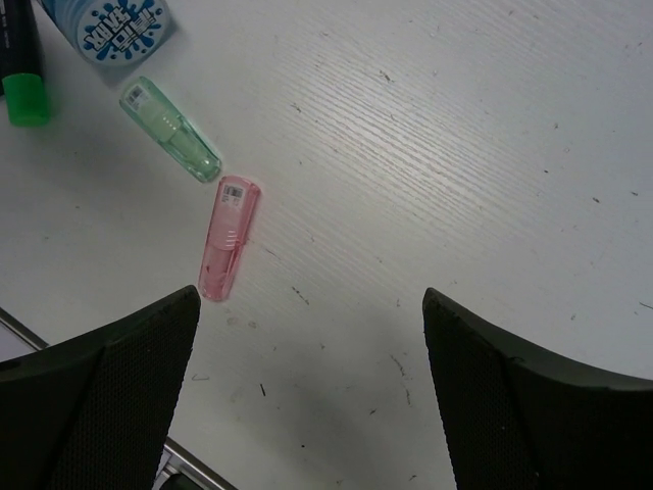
1. Looking at this photo, what's the depth of the spot at (533, 158)? I need it in cm.
24.7 centimetres
2. From the viewpoint of this shot, is the spot at (531, 159) under 41 centimetres away? Write 1 for yes and 0 for no.
1
3. How far is the pink capsule at (229, 239) from me, looking through this camera? I need it in cm.
26.4 centimetres
4. What's the distance from my viewpoint to the spot at (312, 441)? I need it in cm.
27.4 centimetres
